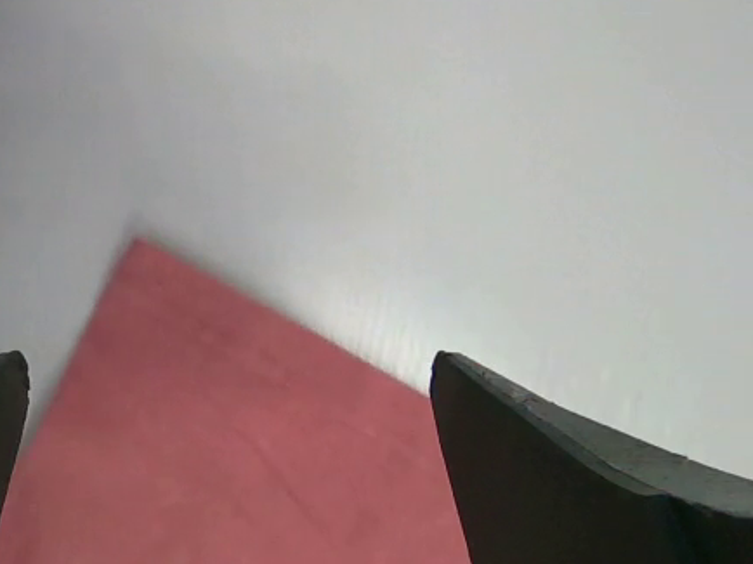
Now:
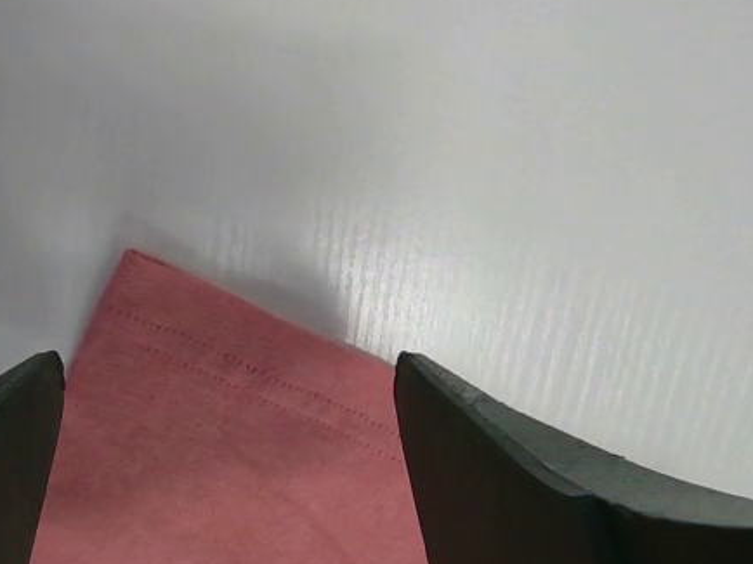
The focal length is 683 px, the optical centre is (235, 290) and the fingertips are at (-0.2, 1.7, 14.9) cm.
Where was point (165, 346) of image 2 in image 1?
[158, 311]
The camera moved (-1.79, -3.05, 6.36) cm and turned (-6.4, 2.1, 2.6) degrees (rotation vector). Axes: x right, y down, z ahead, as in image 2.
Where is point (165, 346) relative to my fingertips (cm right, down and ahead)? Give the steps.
Match in image 1: (158, 311)
Lens distortion: small
Corrected for the turn = (158, 311) rotated by (6.4, -2.1, -2.6) degrees = (132, 239)
Disparity in y = 239 − 346 = -107 px
Pixels from centre = 239 − 290 = -51 px
Depth = (focal length × move down − pixels from centre × move ahead) ÷ disparity = (683 × (-3.05) − (-51) × 6.36) ÷ (-107) = (-2083.15 − (-324.36)) ÷ (-107) = -1758.79 ÷ (-107) = 16.4 cm
Right of the camera = (x − centre x) × depth ÷ focal length = (165 − 235) × 16.4 ÷ 683 = -1.7 cm
Down from the camera = (y − centre y) × depth ÷ focal length = (346 − 290) × 16.4 ÷ 683 = 1.3 cm
Offset = (right, down, depth) − fingertips = (-1.7, 1.3, 16.4) − (-0.2, 1.7, 14.9) = (-1.5, -0.4, 1.5) cm
Is that point where the fingertips would close? maybe
